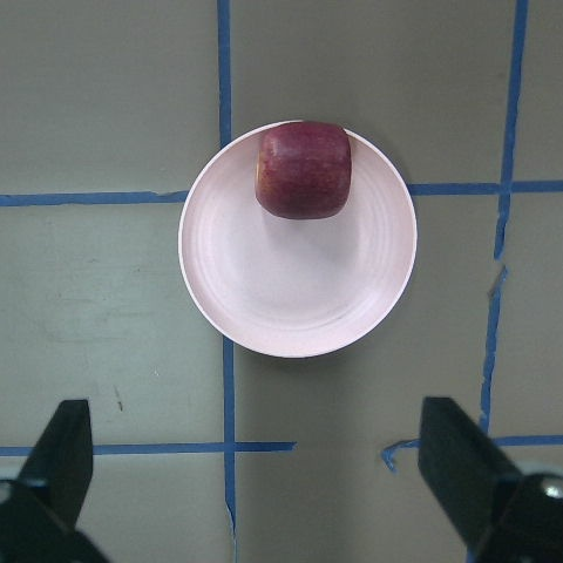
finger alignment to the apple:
5 cm right, 6 cm up
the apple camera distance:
39 cm
